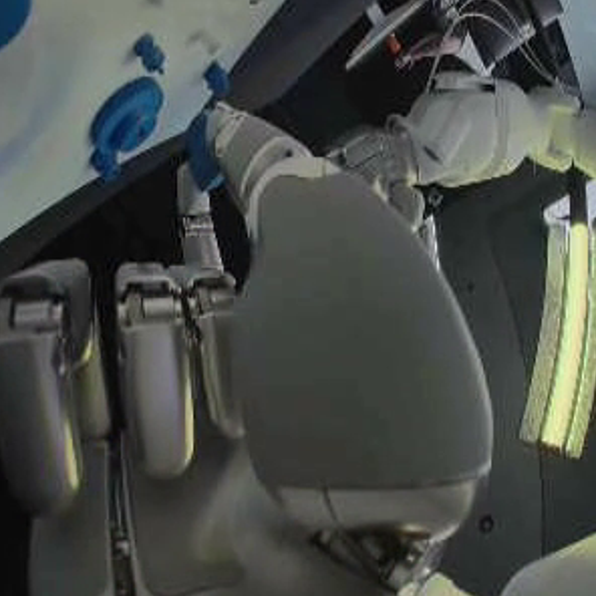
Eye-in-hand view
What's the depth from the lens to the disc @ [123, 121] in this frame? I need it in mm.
Its depth is about 144 mm.
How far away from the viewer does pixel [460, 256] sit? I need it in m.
The camera is 2.13 m from pixel [460, 256].
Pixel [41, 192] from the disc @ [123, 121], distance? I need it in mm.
Roughly 79 mm in a straight line.
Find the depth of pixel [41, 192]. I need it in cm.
13 cm.
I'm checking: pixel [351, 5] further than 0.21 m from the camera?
Yes
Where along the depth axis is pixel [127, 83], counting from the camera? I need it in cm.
13 cm or so.
